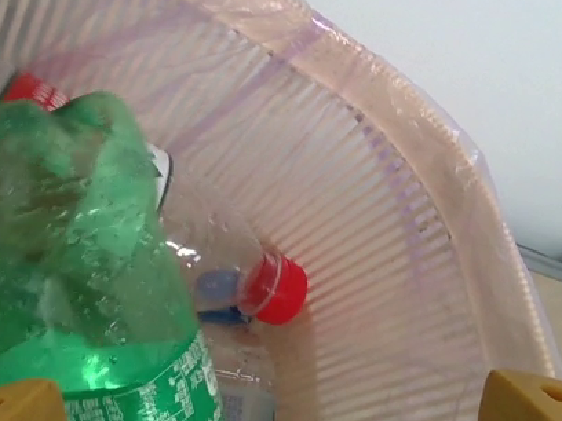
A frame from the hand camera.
<question>Depth of the point at (327, 372) from the viewer?</question>
<answer>approximately 23.9cm</answer>
<question>The point at (349, 106) is further than the point at (536, 381) by how much?</question>
<answer>approximately 13.2cm</answer>
<question>The point at (517, 297) is it farther from camera than the point at (288, 354)?</question>
<answer>nope</answer>
<question>Estimate the camera's range to the point at (371, 17).</question>
<answer>approximately 55.0cm</answer>
<question>Give me the depth of the point at (546, 130).</question>
<answer>approximately 71.5cm</answer>
<question>Distance from the point at (327, 372) to the point at (349, 106)?</question>
<answer>approximately 11.6cm</answer>
<question>what's the real distance the point at (517, 297) to the point at (536, 381)</question>
<answer>approximately 10.7cm</answer>
